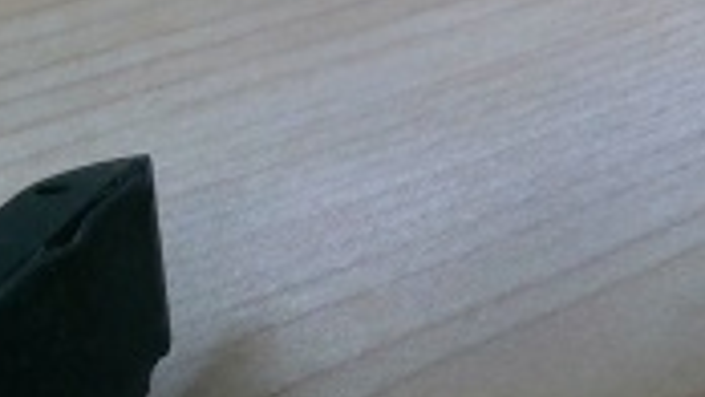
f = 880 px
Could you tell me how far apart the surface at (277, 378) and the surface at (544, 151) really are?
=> Around 1.7 in
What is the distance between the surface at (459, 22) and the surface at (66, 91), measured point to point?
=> Around 2.2 in
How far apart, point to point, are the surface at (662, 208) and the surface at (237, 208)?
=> Around 2.1 in
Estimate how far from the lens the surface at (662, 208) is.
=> Around 4.3 in
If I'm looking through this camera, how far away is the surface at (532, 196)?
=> Around 4.4 in
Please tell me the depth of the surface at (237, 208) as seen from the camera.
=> Around 4.6 in
